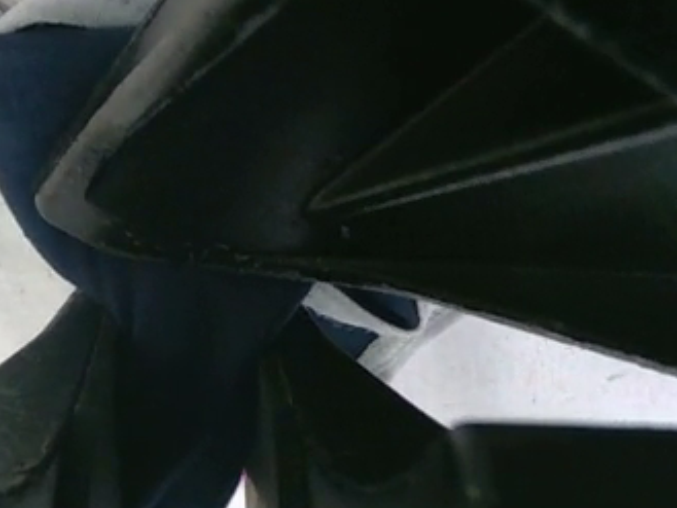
Depth reading at the spot at pixel (371, 239)? Use inches. Round it.
4 inches
Could you estimate how far the spot at pixel (40, 237) is from the camera? Use inches. Round it.
4 inches
Looking at this photo, what's the depth of the spot at pixel (647, 175)? Use inches. Round it.
3 inches
What's the spatial distance between the spot at pixel (40, 237) and the spot at pixel (647, 175)? Use inches. Round it.
3 inches
What's the distance to the spot at pixel (416, 75) from the camera position? Use inches. Round it.
3 inches
